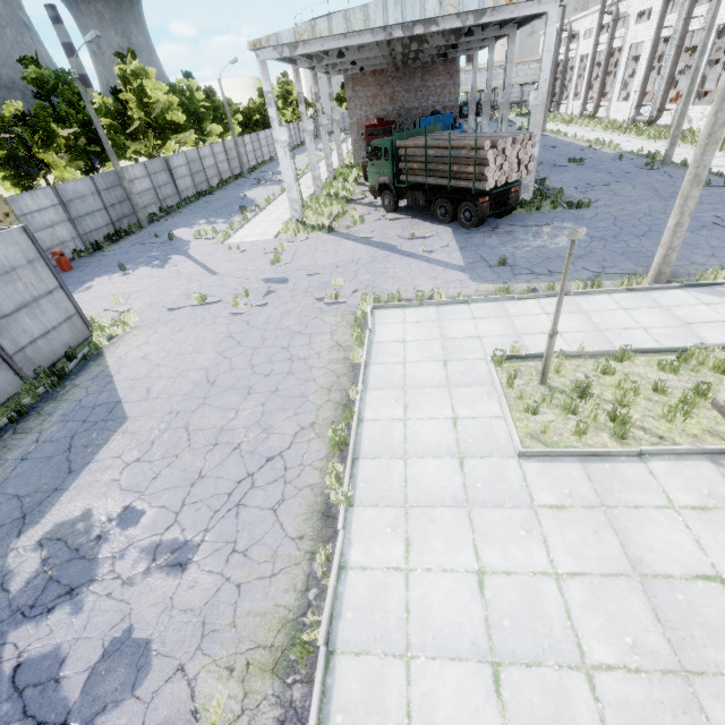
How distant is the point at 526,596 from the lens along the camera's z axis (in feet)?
15.6

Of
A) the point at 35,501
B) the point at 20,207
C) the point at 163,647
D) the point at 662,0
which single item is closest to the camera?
the point at 163,647

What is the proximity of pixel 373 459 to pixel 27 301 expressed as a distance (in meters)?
11.3

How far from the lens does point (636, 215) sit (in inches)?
623

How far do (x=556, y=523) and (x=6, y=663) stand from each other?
788 centimetres

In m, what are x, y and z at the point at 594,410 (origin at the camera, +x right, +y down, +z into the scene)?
(4.36, 0.91, 6.83)

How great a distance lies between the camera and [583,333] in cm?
929

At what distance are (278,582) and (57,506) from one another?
4838mm

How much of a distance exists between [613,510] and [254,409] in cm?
708

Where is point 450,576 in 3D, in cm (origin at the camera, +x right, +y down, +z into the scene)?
(123, 298, 506)

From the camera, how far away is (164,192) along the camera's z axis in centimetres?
2994

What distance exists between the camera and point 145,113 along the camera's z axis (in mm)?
28797

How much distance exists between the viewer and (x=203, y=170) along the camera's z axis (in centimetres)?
3581

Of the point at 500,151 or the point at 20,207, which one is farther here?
the point at 20,207

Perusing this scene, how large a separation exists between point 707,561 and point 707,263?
10.9 m

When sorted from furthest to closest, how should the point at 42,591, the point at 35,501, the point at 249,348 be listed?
the point at 249,348, the point at 35,501, the point at 42,591

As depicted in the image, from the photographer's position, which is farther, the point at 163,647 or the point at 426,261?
the point at 426,261

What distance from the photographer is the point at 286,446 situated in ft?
24.2

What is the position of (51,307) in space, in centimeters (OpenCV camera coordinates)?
(-970, -171, 1130)

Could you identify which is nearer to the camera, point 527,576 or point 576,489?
point 527,576

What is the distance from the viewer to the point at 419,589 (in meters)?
4.97

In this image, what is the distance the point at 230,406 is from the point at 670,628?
8.34 m

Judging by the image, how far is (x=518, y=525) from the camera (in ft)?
18.1
